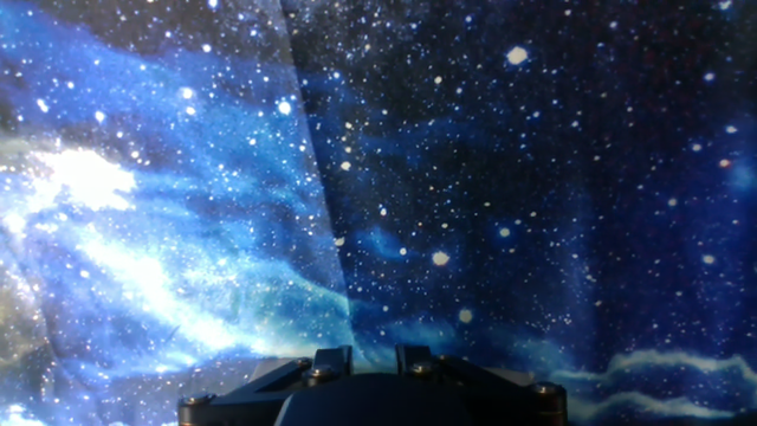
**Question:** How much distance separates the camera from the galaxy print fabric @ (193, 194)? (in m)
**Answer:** around 0.297m

